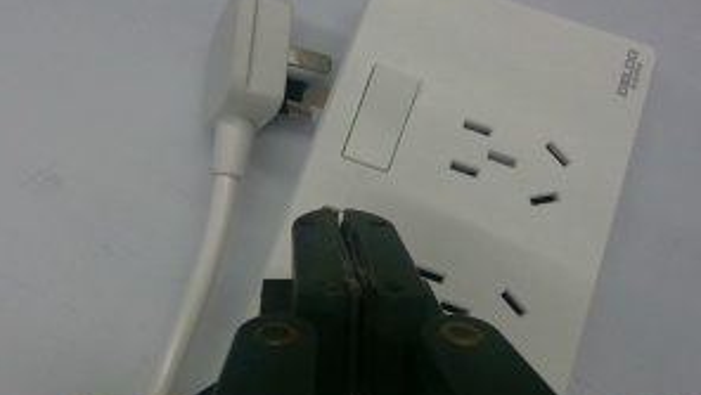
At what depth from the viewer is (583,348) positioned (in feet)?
0.54

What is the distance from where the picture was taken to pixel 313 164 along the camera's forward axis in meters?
0.14

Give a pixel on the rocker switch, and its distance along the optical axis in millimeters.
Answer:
[382,119], 146 millimeters

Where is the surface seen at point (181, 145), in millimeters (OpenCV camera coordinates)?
(-56, -17, 165)

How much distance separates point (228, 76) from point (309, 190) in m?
0.04

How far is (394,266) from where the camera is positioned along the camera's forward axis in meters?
0.08

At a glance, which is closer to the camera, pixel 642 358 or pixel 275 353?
pixel 275 353

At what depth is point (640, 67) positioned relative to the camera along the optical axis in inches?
6.23

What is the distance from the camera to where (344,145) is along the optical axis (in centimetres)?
14.4

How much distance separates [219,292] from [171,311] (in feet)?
0.05

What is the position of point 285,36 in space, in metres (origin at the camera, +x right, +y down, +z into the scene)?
(-0.018, -0.045, 0.144)

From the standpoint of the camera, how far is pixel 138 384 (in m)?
0.15

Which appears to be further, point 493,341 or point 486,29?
point 486,29

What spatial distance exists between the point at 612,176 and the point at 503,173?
0.03 meters

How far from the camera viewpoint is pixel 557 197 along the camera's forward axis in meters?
0.15

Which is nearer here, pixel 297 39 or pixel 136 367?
pixel 136 367

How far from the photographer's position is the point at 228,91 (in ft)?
0.44

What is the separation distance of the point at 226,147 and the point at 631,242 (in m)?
0.13
